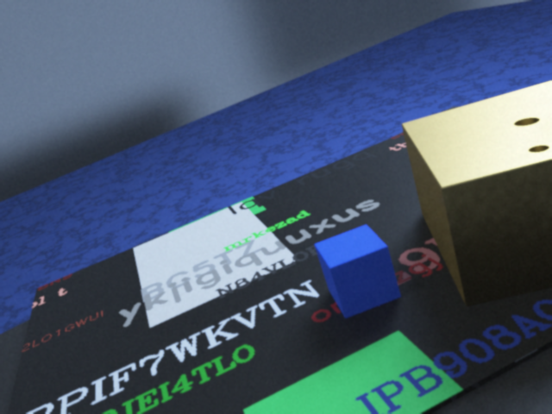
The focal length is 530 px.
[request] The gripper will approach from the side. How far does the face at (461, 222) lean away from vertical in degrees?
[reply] about 0°
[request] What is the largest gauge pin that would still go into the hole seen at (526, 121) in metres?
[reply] about 0.012 m
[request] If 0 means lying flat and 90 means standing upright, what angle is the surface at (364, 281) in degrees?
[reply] about 90°
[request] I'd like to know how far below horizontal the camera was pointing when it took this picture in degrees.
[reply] about 21°
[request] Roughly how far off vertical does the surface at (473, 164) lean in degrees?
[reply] about 90°
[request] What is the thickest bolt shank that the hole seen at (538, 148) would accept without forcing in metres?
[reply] about 0.009 m
